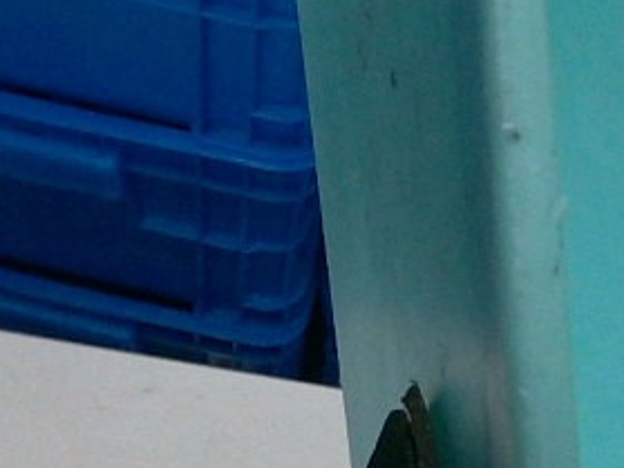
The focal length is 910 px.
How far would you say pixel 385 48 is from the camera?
0.099 metres

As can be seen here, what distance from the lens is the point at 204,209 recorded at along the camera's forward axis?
0.507m

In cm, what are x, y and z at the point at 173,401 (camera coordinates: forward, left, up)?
(45.3, 6.8, -8.4)

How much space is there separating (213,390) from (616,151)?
0.332 m

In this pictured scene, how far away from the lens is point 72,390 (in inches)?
17.92

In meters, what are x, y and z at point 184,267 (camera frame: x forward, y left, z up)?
(0.557, 0.077, -0.021)

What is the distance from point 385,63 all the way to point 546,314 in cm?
4.7

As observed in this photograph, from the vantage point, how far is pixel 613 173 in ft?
0.506

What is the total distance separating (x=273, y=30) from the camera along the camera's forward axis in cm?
41.7

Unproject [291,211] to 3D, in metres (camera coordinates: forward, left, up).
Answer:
(0.496, 0.011, 0.012)

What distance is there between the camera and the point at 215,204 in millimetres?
499

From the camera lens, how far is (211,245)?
1.737 ft

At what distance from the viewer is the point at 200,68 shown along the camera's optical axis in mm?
443

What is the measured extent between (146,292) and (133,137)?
0.142m

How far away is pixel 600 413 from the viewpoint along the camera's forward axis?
150mm
